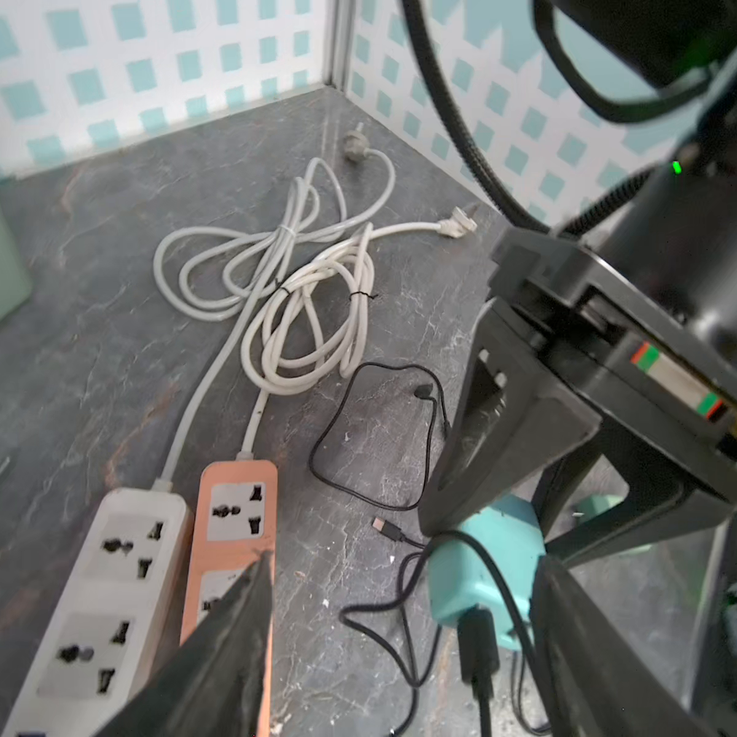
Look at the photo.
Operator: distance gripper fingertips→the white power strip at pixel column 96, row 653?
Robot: ~9 inches
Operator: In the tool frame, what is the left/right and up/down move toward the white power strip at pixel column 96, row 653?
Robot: left: 6 inches; down: 5 inches
